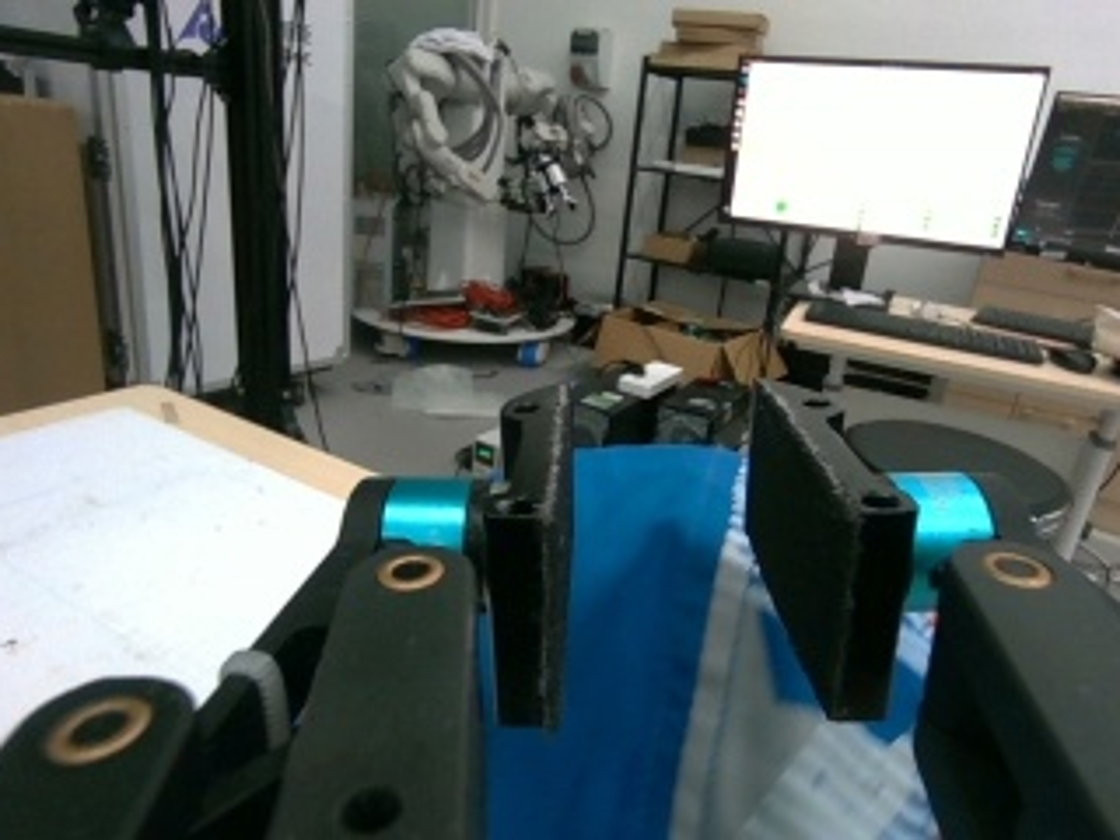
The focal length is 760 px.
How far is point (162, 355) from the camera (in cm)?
208.0
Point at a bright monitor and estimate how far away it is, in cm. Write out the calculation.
Position in the image: (880, 148)
Edges: (729, 167), (1020, 179)
Size in the image = sqrt((1020 - 729)^2 + (179 - 167)^2) = 291 px
Actual size ≈ 60.1 cm
Distance = focal length * actual size / size in the image = 760 * 60.1 / 291 = 157.0 cm
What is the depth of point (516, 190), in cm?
317.6
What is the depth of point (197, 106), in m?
1.641
